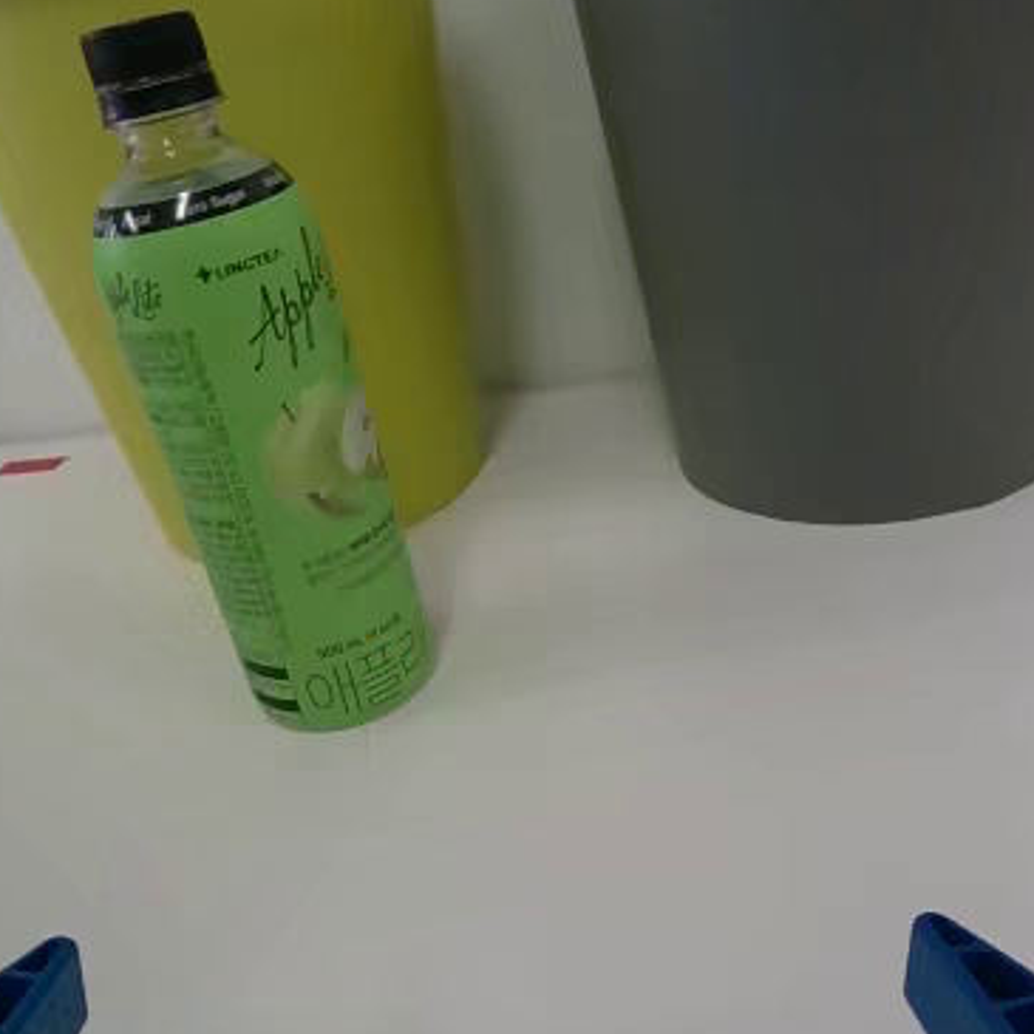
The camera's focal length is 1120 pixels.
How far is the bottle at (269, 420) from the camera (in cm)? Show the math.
Physical size ≈ 20.4 cm
Opposite edges: (121, 24), (378, 711)
Apparent size = √((378 − 121)² + (711 − 24)²) = 733 px
Depth = focal length × physical size ÷ apparent size = 1120 × 20.4 ÷ 733 = 31.2 cm
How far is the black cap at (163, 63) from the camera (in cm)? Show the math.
Physical size ≈ 2.8 cm
Opposite edges: (95, 80), (205, 53)
Apparent size = √((205 − 95)² + (80 − 53)²) = 113 px
Depth = focal length × physical size ÷ apparent size = 1120 × 2.8 ÷ 113 = 27.8 cm
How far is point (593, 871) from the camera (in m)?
0.287
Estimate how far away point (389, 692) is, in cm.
36.1
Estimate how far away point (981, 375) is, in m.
0.373
